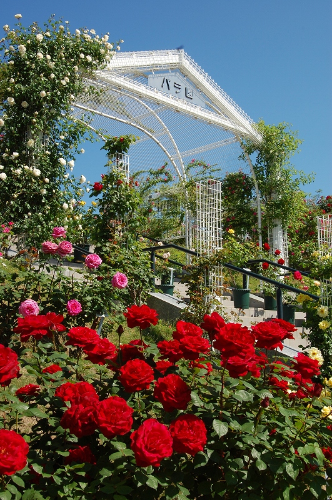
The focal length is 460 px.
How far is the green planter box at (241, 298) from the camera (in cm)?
727.7
